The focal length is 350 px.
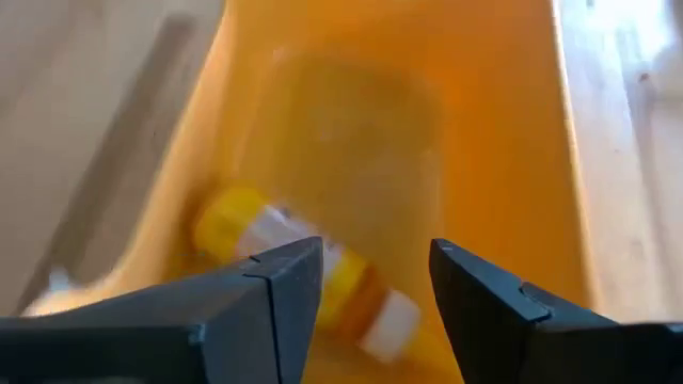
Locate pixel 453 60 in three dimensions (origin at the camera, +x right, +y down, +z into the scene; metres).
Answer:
(0.061, -0.076, 0.199)

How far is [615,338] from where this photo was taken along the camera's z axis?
0.136 ft

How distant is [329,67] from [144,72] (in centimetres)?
10.7

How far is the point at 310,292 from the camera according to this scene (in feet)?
0.285

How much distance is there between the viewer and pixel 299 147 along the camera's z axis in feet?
0.624

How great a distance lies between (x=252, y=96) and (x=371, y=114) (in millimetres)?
70

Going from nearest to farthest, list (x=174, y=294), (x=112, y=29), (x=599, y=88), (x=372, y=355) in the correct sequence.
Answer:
(x=174, y=294), (x=372, y=355), (x=112, y=29), (x=599, y=88)

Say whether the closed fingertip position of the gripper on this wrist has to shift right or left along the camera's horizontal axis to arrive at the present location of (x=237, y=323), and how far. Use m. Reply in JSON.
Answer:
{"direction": "left", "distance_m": 0.026}

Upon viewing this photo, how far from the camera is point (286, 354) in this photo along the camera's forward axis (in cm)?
6.8

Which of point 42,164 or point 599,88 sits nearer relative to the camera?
point 42,164

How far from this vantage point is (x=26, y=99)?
0.181 meters

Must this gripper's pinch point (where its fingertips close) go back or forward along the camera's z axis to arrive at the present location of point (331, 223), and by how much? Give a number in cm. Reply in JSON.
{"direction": "forward", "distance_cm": 6.6}

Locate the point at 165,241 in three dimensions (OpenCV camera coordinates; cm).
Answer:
(-7.7, 2.1, 14.6)

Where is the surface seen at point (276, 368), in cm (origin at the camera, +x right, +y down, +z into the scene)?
(-1.3, 3.2, 6.3)

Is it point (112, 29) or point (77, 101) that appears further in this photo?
point (112, 29)

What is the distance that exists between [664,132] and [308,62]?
243mm

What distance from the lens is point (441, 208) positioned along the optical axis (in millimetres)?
186

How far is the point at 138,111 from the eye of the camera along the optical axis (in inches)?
7.37

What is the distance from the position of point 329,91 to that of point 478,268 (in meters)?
0.154

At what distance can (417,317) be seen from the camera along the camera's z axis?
0.152 metres

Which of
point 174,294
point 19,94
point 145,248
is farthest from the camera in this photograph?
point 19,94

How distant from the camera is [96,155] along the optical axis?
6.88 inches

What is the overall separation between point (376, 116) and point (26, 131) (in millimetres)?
184

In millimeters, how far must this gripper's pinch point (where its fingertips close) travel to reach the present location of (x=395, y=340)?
58

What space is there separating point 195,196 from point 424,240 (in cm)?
11.4

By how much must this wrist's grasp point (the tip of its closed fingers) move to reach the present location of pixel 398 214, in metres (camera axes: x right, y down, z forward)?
(0.016, -0.007, 0.073)

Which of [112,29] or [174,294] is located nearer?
[174,294]
